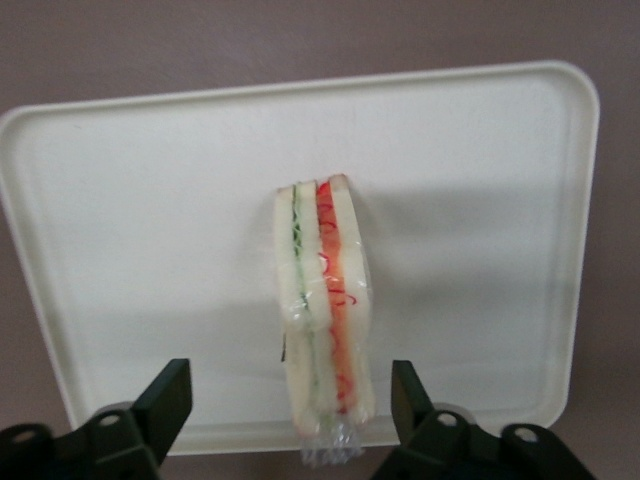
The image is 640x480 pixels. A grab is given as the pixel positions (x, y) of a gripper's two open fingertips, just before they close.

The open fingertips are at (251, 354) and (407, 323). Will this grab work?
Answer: Yes

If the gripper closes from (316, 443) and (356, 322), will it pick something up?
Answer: No

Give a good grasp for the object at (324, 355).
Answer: [[266, 329], [389, 313]]

